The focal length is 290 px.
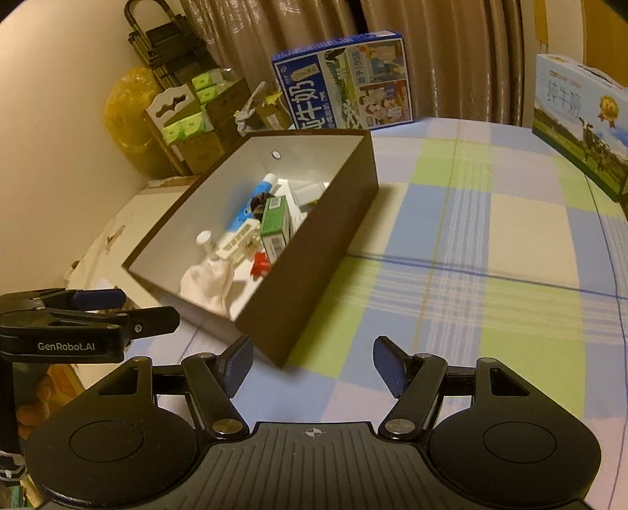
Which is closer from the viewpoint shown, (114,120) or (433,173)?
(433,173)

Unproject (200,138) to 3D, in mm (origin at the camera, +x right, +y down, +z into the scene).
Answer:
(-502, -583, 1132)

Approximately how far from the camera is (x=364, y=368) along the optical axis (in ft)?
1.001

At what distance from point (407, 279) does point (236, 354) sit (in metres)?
0.297

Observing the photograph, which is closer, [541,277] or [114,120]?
[541,277]

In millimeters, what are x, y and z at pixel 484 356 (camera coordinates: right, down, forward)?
(186, 93, 271)

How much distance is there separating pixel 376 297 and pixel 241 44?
72.16 inches

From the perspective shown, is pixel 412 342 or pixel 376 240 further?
pixel 376 240

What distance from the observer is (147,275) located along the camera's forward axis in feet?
1.284

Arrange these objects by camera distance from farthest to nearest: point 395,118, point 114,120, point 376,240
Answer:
point 114,120, point 395,118, point 376,240

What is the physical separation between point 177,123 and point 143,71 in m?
0.586

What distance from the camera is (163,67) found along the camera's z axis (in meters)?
1.276

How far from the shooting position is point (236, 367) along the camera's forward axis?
0.345 ft

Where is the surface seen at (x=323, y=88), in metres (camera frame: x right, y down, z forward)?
(0.019, -0.383, 0.530)

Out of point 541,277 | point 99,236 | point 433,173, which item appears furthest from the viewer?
point 99,236

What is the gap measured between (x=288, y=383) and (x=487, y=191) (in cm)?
42.1

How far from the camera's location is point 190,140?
45.42 inches

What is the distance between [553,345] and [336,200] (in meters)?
0.319

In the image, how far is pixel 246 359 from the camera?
0.382 ft

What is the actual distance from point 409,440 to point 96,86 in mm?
1883

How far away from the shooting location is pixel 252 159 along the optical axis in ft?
1.730

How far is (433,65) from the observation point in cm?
109.7

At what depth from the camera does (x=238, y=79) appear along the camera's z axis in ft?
3.965
